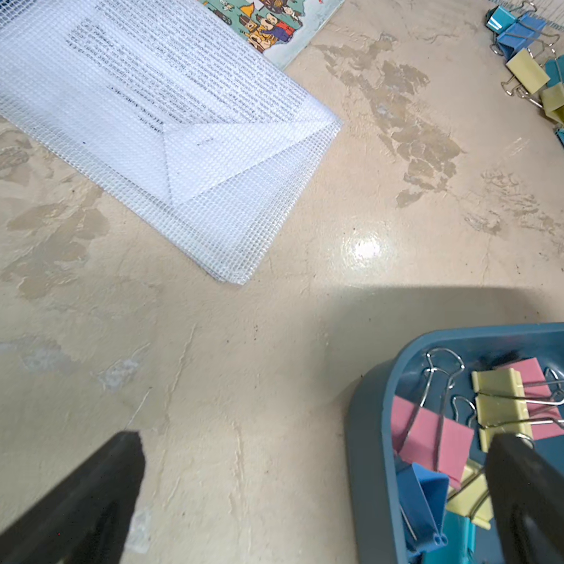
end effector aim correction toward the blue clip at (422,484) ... Right by 2 inches, then down by 4 inches.
